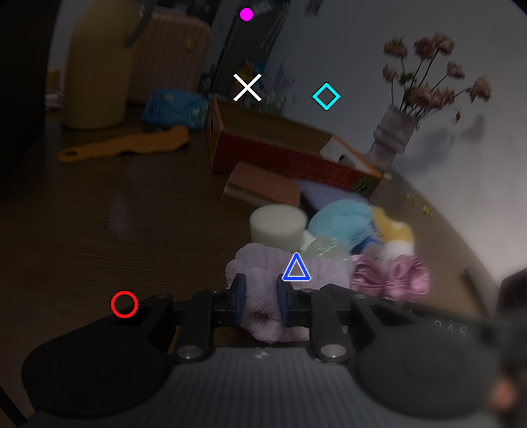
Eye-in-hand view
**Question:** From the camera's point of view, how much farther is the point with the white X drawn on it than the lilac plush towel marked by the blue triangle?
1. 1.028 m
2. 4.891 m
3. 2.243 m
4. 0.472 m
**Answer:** 3.

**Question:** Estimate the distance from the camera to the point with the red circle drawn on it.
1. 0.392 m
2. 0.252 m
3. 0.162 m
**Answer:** 3.

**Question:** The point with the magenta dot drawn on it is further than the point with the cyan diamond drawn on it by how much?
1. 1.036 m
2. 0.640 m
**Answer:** 2.

